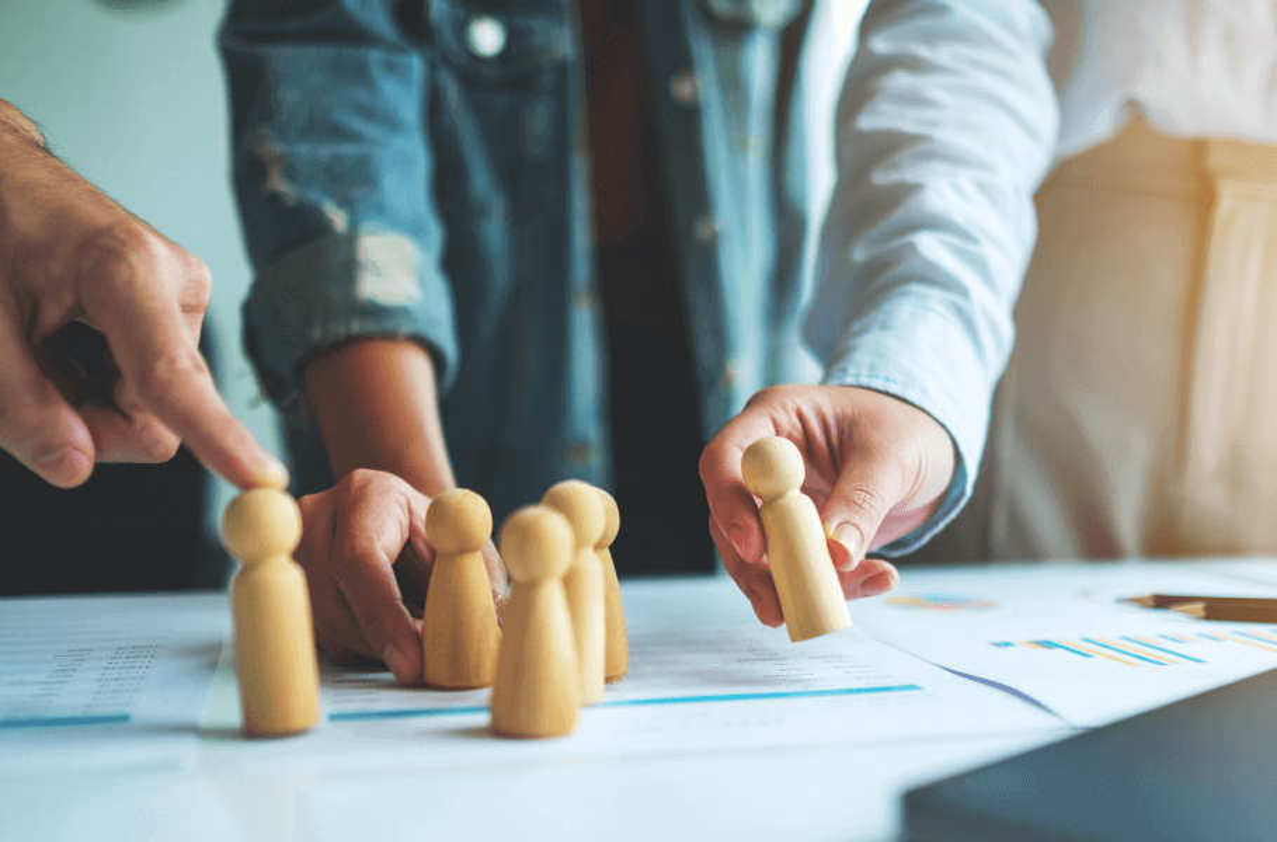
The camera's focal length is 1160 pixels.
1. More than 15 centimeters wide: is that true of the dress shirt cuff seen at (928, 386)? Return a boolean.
false
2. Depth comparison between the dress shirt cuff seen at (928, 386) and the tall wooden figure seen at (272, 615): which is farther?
the dress shirt cuff
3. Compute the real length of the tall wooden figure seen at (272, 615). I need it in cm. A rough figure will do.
roughly 7 centimeters
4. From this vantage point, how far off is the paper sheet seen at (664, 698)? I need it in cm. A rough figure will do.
roughly 36 centimeters
